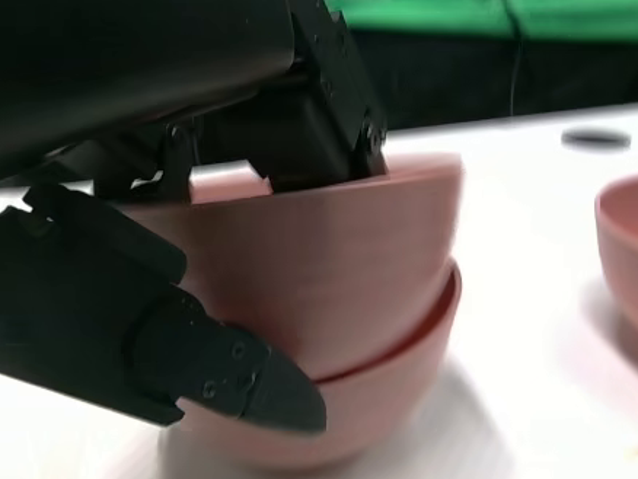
Relative to the camera, the point at x=388, y=79 sits at a depth of 0.887 m.
For the point at x=105, y=40 versus the point at x=417, y=271, closer to the camera is the point at x=105, y=40.
The camera's distance to the point at x=305, y=42 comes out to 0.110 m.
From the viewpoint of this photo, the point at x=379, y=418 is 0.171 m away.
The depth of the point at x=597, y=18 is 0.913 m.
Along the camera's viewing axis, the point at x=595, y=406 is 0.224 m out.
distance from the point at x=417, y=271 to the point at x=388, y=79 is roughly 0.786 m
